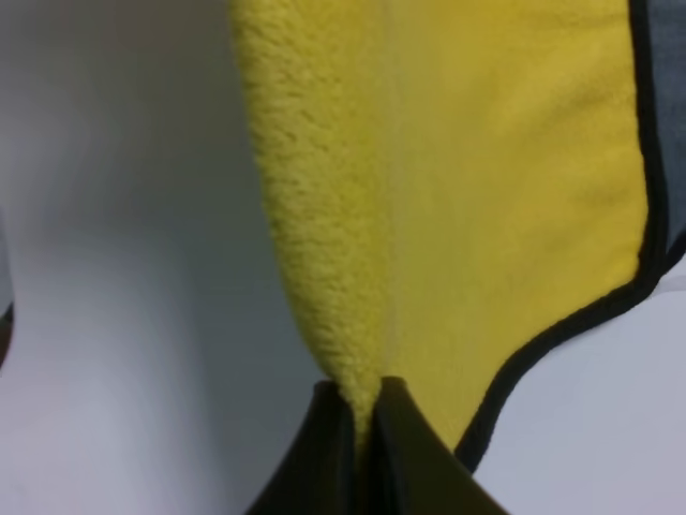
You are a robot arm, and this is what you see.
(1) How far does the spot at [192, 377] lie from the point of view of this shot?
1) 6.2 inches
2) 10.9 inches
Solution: 2)
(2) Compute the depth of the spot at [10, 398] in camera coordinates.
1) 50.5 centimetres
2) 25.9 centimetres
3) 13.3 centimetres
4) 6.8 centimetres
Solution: 2)
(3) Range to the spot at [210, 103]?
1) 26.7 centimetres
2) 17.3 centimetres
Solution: 1)
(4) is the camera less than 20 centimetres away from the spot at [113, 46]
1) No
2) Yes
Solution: 1)
